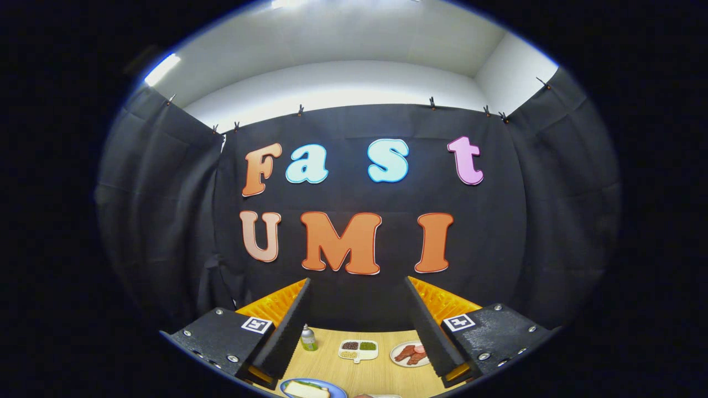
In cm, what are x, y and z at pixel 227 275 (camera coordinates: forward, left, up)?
(88.5, 88.0, -52.5)

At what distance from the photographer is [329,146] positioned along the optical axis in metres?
0.874

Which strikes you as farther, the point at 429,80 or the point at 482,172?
the point at 429,80

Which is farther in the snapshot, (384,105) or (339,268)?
(384,105)

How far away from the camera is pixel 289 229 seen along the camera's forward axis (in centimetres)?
84.1

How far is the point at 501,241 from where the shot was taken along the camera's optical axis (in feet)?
2.177

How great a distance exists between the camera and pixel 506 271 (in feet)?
2.066

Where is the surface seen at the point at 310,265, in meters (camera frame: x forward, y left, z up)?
(0.789, 0.232, -0.320)

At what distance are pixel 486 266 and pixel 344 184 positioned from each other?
0.818 metres

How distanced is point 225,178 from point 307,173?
0.665m

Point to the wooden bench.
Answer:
(381,370)

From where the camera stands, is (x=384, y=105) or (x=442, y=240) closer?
(x=442, y=240)

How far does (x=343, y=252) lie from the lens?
76.9 centimetres

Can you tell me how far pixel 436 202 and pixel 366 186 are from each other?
321 millimetres

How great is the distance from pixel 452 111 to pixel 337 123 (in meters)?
0.662

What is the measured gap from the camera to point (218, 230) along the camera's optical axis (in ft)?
3.109

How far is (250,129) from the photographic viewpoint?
103.1cm

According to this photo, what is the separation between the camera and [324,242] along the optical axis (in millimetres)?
790

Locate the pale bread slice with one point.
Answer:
(307, 390)
